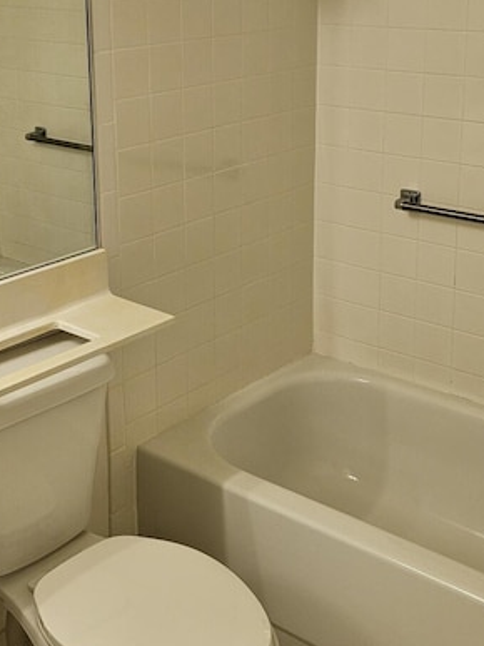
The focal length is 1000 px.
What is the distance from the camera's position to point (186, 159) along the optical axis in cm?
230

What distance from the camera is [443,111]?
2.44 meters

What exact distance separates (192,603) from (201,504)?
0.45 metres

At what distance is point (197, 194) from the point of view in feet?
7.76

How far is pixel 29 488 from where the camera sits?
6.19 ft

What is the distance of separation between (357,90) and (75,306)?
3.21 ft

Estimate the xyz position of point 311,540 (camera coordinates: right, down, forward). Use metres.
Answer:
(0.14, 0.44, 2.15)

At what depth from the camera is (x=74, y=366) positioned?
189cm

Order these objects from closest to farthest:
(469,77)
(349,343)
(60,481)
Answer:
(60,481), (469,77), (349,343)

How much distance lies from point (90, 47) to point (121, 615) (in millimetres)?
1092

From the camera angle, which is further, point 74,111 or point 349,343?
point 349,343

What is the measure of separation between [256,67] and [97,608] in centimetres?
130

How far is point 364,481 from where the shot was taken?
275 cm

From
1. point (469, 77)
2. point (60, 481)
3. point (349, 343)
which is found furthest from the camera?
point (349, 343)

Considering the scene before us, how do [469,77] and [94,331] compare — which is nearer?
[94,331]

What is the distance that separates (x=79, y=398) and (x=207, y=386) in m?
0.68

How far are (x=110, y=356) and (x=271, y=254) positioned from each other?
0.62 m

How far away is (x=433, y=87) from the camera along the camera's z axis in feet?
8.00

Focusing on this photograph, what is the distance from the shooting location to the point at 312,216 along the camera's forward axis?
2.77 meters

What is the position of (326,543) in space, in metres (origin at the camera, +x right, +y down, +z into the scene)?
(0.17, 0.44, 2.13)

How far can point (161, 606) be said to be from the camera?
6.08 feet

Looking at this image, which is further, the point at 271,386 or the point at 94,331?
the point at 271,386

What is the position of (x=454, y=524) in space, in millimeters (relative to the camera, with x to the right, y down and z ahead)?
(528, 492, 2613)
